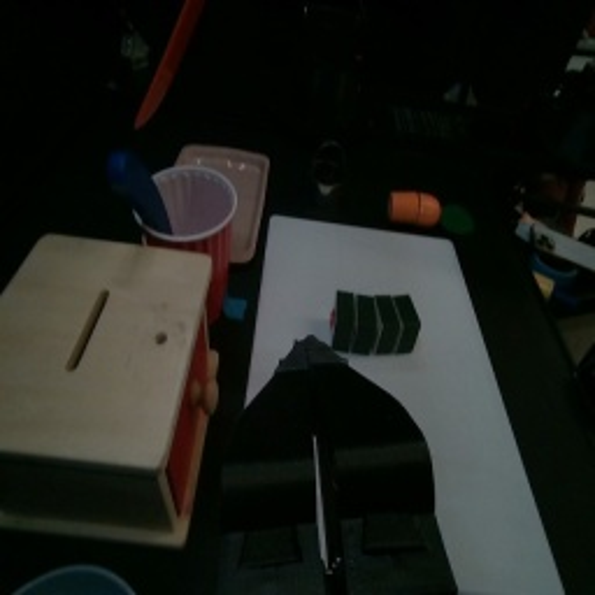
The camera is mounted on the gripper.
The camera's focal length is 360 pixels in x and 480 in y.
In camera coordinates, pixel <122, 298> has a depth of 288 mm.
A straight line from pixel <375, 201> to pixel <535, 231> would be 537 mm long.
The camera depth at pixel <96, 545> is 298 mm.
